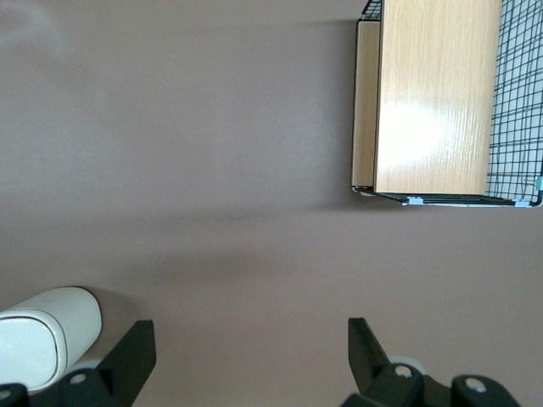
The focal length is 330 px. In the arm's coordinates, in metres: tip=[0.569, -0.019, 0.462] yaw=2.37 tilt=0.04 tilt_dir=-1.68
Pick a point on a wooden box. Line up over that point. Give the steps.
Wooden box: pixel (437, 102)
Spot straight below the gripper: (277, 207)
Error right in the picture ≈ 0.224 m
Error up in the picture ≈ 0.158 m
Picture right, in the arm's axes = (cos(yaw), sin(yaw)) = (cos(2.37), sin(2.37)) = (-0.717, 0.697)
Picture up, in the arm's axes = (-sin(yaw), cos(yaw)) = (-0.697, -0.717)
Move = error right · picture right + error up · picture up = 0.224 · (-0.717, 0.697) + 0.158 · (-0.697, -0.717) = (-0.271, 0.043) m
New position = tip + move = (0.569, -0.019) + (-0.271, 0.043) = (0.298, 0.024) m
Length of the move = √((-0.271)² + 0.043²) = 0.274 m
Already lined up (within 0.02 m)? 0.274 ≥ 0.02, so no
